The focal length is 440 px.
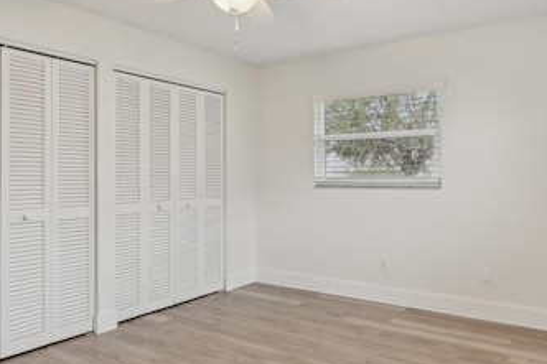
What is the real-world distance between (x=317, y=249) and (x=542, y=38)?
274 cm

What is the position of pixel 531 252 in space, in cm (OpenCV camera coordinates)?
(198, 54, 310)

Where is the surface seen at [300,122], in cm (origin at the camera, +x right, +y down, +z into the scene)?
(31, -62, 451)

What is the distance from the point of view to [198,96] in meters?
4.29

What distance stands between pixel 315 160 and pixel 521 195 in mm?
1971

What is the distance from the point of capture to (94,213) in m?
3.58

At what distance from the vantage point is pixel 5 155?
10.3ft

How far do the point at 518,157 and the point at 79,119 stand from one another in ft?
10.9

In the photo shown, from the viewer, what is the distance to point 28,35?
317cm

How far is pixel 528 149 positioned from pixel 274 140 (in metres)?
2.53

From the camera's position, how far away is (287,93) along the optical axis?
460cm

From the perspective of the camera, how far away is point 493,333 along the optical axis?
9.97ft

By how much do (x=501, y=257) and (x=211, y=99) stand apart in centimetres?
302

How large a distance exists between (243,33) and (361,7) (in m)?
1.13

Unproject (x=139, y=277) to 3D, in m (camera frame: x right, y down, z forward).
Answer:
(-1.07, 0.79, 3.89)

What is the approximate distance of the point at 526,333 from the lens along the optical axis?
3004 millimetres

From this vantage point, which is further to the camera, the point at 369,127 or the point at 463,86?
the point at 369,127

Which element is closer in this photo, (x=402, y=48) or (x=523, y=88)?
(x=523, y=88)

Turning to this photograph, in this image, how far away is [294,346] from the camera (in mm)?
3060

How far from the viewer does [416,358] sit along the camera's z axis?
2743mm
